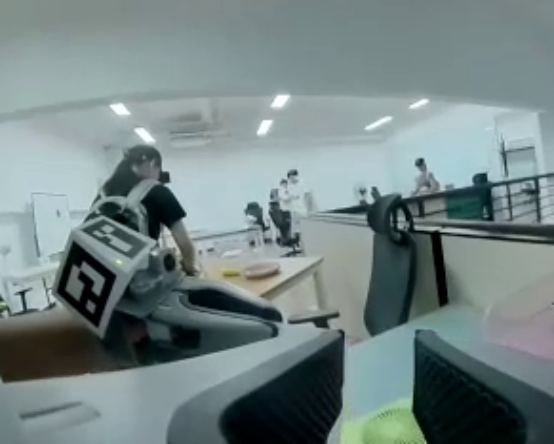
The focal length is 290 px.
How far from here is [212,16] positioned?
2272mm

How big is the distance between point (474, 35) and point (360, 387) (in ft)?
12.681

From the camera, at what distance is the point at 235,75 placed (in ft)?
7.911

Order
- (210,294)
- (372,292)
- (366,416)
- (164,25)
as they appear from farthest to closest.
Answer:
(164,25), (372,292), (366,416), (210,294)

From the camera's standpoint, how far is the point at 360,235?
1.507 metres

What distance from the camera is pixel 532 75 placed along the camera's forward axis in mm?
2722

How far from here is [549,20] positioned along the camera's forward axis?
6.721ft

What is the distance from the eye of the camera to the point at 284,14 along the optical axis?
2316mm

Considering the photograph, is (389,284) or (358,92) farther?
(358,92)

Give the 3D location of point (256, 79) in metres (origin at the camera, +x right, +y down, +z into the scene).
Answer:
(-0.240, -1.245, 2.448)

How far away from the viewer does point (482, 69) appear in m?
2.637

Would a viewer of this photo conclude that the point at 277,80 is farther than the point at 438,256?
Yes

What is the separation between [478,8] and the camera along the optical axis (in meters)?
2.306

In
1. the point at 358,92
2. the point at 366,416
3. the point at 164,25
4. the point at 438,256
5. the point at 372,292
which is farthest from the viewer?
the point at 358,92

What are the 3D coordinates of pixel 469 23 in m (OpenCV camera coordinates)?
(2.113, -2.397, 2.389)

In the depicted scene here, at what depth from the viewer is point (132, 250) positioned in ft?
0.883

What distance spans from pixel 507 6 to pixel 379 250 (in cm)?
366.7

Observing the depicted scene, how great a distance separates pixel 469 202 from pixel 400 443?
11.598 ft

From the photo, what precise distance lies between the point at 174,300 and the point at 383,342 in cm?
66.0

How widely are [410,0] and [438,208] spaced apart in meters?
2.433

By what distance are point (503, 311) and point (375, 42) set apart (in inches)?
117.85

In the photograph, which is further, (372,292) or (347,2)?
(347,2)

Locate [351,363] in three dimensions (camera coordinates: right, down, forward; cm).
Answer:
(17.0, 36.7, 69.5)
